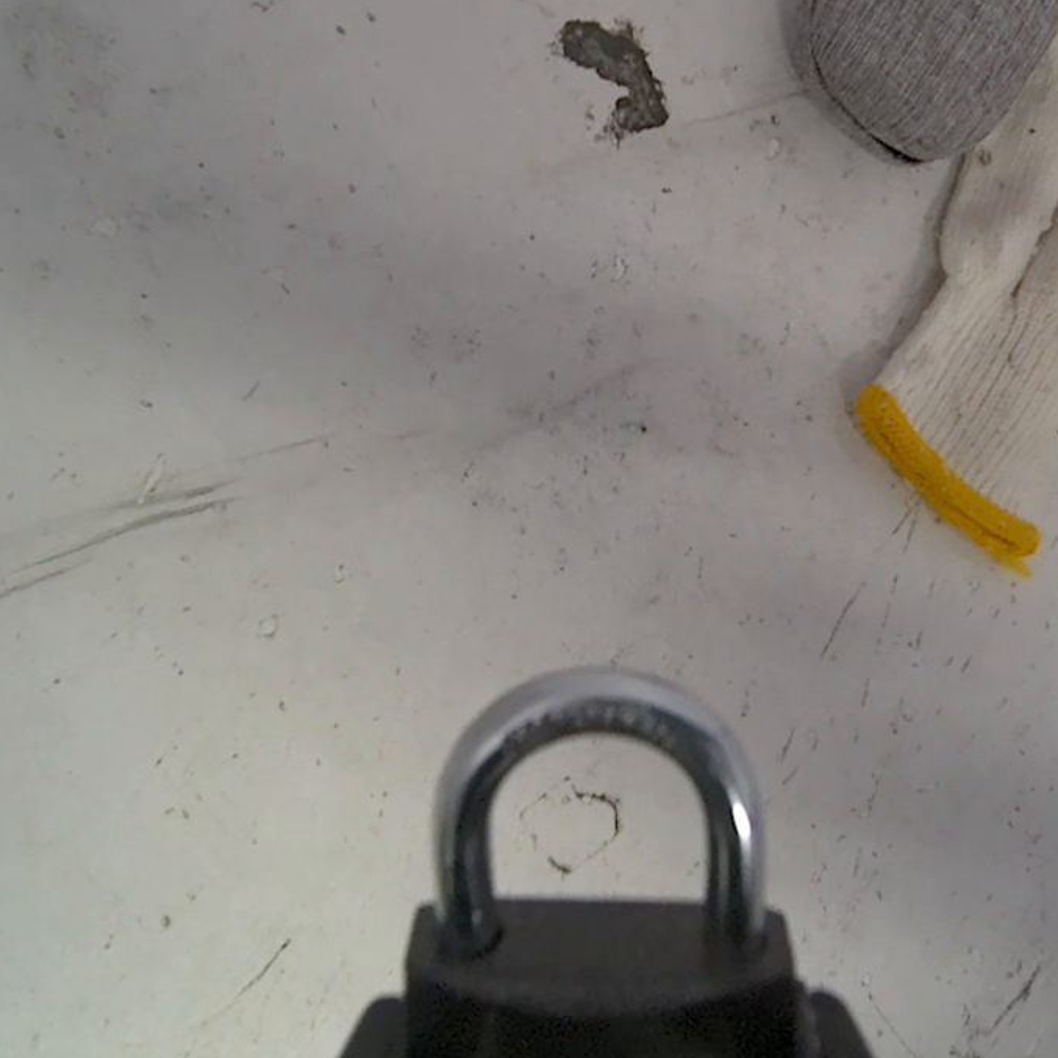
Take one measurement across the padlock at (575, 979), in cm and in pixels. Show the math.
True span ~ 3.2 cm
Endpoints: (408, 979), (796, 979)
Span in the image = 796 - 408 = 388 px
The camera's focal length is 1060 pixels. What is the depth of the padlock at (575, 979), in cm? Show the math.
Distance = focal length * true span / span in the image = 1060 * 3.2 / 388 = 8.7 cm
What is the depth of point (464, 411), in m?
0.242
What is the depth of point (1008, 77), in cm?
26.0
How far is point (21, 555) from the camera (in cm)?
20.9
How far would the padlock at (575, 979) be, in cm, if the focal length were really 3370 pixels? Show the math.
Distance = focal length * true span / span in the image = 3370 * 3.2 / 388 = 27.8 cm
